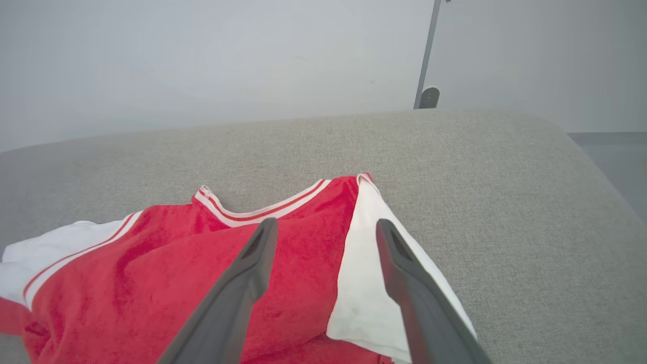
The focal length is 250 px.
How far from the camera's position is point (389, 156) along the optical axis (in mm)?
316

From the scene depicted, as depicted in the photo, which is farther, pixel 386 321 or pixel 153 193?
pixel 153 193

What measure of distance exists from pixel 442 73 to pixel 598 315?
534 mm

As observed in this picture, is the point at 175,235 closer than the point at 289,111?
Yes

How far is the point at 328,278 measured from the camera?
0.631 feet

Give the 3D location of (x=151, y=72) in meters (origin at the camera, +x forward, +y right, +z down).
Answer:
(0.514, -0.357, -0.227)

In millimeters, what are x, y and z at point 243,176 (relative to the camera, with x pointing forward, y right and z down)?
(307, -97, -5)

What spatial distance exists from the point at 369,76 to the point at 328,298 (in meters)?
0.477

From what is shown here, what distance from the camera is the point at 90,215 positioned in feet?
0.951

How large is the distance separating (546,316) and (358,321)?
153 mm

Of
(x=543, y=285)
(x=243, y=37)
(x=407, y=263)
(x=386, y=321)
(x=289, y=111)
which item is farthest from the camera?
(x=289, y=111)

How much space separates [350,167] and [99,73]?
0.584 metres

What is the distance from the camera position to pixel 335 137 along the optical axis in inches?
13.88

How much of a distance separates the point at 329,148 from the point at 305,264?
174 millimetres

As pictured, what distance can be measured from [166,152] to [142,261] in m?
0.212

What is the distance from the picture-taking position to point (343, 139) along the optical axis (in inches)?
13.67

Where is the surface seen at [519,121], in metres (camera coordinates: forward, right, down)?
(0.366, 0.295, -0.090)

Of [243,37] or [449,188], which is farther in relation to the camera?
[243,37]

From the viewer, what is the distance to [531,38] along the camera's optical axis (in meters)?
0.517

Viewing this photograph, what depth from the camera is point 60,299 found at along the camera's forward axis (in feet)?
0.571

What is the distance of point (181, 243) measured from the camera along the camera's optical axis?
205 millimetres

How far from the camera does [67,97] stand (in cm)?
54.7

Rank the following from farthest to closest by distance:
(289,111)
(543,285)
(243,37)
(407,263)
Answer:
(289,111), (243,37), (543,285), (407,263)
